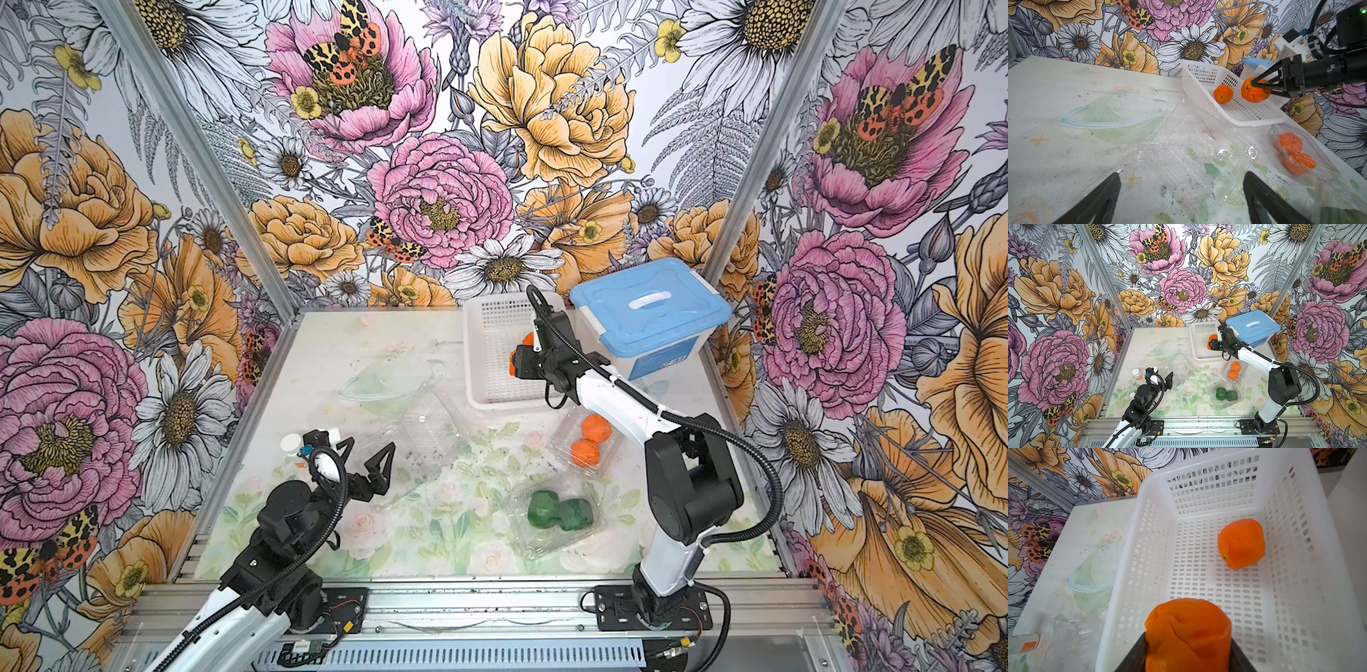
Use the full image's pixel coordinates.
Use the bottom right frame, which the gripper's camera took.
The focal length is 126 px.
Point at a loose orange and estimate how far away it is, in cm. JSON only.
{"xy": [1240, 544], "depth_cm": 19.1}
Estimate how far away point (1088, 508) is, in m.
0.494
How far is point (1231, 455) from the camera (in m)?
0.203
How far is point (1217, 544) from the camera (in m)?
0.274
